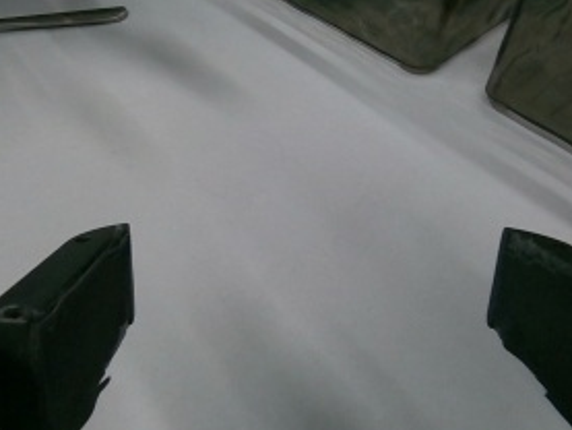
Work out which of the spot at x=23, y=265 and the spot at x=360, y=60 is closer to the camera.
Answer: spot at x=23, y=265
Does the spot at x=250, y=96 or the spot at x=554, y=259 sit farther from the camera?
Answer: spot at x=250, y=96
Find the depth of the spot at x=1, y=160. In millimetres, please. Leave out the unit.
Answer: 207
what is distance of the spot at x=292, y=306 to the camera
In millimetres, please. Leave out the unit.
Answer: 153
